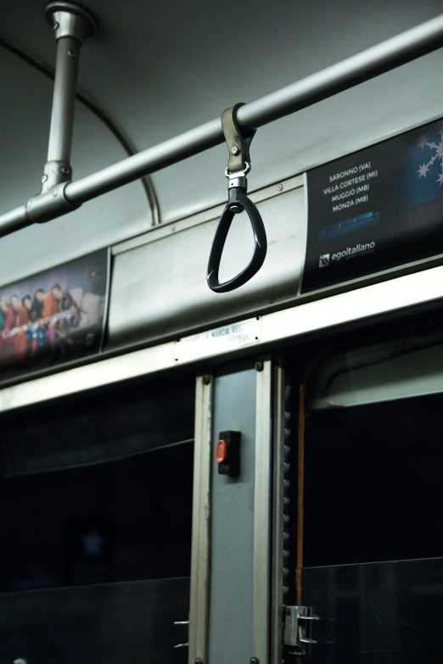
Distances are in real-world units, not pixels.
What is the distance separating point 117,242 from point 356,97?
3.70 ft

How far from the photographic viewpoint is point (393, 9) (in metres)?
2.40

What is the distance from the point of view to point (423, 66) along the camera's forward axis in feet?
7.99

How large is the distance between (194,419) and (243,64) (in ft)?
4.03

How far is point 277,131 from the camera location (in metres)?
2.80

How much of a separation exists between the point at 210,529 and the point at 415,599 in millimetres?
719

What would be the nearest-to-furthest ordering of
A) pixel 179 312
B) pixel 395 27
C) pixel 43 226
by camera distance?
pixel 395 27, pixel 179 312, pixel 43 226

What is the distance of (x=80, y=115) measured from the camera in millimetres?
3143

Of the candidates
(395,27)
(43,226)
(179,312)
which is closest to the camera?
(395,27)

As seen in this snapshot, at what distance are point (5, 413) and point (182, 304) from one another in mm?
999

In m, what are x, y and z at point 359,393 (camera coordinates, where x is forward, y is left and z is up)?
(2.46, -0.42, -0.19)

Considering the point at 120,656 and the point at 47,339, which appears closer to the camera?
the point at 120,656

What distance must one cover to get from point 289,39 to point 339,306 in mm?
905

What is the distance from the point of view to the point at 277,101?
1870mm

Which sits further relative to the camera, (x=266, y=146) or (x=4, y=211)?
(x=4, y=211)

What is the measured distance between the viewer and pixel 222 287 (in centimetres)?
177

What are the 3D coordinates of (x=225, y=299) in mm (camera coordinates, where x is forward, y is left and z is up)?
(2758, -13, 110)

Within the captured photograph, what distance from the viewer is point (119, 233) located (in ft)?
10.9

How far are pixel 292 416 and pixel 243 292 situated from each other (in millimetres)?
449

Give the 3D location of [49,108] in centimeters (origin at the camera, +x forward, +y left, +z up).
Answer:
(316, 67, 88)

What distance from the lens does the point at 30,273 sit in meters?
3.62

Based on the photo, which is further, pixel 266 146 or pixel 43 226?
pixel 43 226

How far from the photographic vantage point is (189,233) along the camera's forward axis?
2.98 metres
